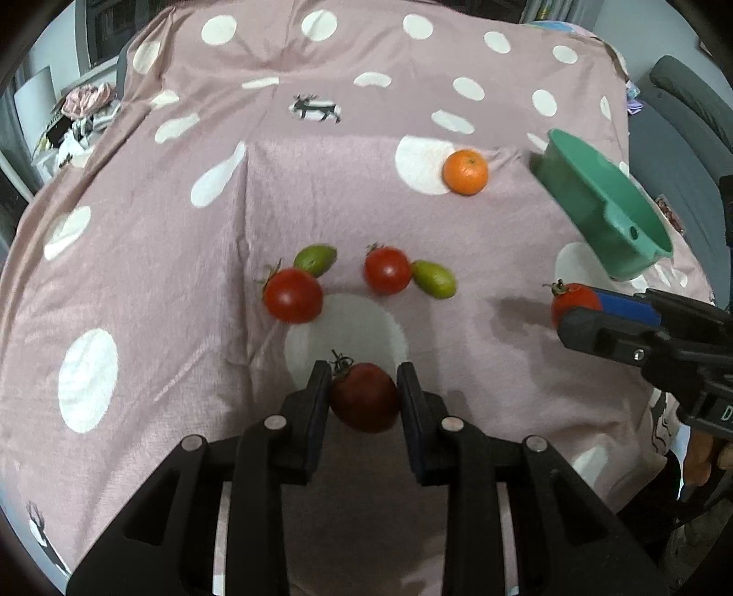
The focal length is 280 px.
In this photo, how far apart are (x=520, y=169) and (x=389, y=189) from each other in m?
0.153

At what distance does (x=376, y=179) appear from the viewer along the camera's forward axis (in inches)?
8.97

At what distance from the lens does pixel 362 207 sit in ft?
0.690

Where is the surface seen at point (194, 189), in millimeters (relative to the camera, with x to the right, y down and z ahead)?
(-152, -97, 199)

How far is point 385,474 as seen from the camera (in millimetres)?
115

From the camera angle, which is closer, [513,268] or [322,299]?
[322,299]

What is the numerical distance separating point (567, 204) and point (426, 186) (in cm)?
14.2

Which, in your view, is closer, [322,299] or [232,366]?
[232,366]

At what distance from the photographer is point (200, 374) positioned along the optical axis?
0.102 m

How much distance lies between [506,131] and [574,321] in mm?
436

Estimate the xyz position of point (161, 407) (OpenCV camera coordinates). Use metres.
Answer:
(-0.092, 0.048, 0.094)

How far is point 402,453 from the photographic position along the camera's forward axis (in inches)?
4.85

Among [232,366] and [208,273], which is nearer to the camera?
[232,366]

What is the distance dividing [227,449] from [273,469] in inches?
0.70

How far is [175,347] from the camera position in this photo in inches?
4.60

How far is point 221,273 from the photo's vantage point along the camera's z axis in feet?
0.424

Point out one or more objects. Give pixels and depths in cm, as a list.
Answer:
- orange (465, 172): 22.2 cm
- dark red tomato (365, 398): 10.2 cm
- pink dotted cloth (161, 257): 16.1 cm
- green fruit (314, 259): 16.3 cm

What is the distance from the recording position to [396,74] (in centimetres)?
40.3
